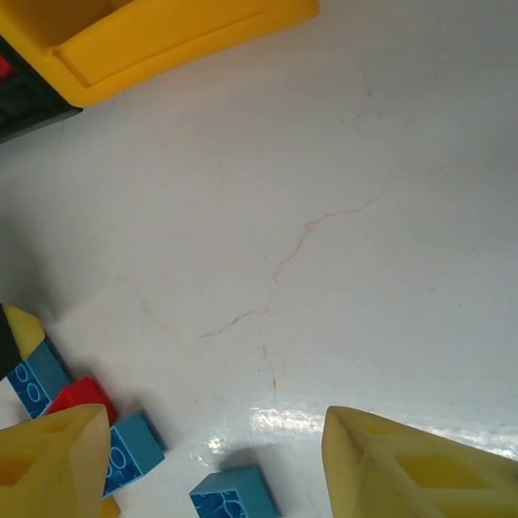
[request] Would a hand coming straight in from the right edge of the frame pass the small blue brick near (136, 450)'s horizontal position before reaching the blue lego near (233, 505)'s?
[reply] no
[request] If you extend the line from the small blue brick near (136, 450) through the blue lego near (233, 505) beyond the blue lego near (233, 505), does it keep heading right or left horizontally?
[reply] right
